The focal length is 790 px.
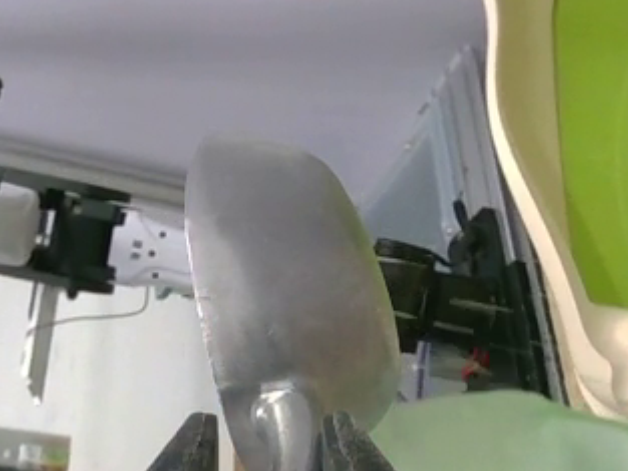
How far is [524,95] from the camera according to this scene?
0.51 meters

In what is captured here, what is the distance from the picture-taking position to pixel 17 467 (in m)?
2.69

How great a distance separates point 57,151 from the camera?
94.0 centimetres

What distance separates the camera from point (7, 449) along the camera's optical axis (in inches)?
106.67

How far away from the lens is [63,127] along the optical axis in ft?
2.98

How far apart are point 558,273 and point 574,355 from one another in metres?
0.05

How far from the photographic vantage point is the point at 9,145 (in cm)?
92.2

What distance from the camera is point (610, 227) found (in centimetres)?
50.4

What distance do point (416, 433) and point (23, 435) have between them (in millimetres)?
2779

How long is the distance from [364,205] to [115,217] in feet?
1.44

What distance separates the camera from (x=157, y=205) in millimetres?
959

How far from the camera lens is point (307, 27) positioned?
0.81 meters

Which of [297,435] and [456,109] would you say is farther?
[456,109]

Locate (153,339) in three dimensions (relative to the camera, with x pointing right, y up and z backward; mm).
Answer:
(-610, -395, -2945)

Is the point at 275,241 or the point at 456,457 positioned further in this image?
the point at 456,457

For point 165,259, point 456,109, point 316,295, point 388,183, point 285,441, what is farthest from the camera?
point 388,183

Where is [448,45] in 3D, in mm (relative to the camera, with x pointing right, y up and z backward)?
(136, 192, -843)

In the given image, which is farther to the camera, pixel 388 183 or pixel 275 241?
pixel 388 183

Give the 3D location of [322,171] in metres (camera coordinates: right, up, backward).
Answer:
(0.002, 0.015, -0.196)

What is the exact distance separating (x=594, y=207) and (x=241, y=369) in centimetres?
40.2

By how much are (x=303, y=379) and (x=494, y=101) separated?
360 mm

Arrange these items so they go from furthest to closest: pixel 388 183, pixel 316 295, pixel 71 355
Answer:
1. pixel 71 355
2. pixel 388 183
3. pixel 316 295

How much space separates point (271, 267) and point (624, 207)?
1.340 feet
